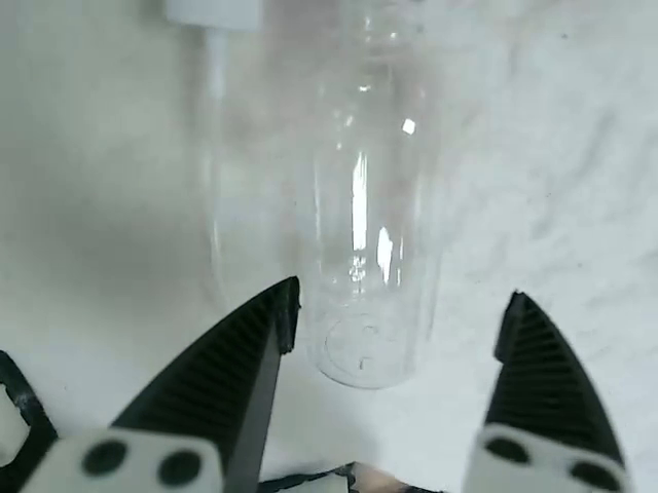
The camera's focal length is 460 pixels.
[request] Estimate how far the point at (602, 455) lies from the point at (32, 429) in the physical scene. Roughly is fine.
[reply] 25 centimetres
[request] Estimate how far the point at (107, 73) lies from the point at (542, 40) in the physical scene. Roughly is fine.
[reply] 12 centimetres
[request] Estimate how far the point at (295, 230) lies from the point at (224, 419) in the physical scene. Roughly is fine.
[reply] 8 centimetres
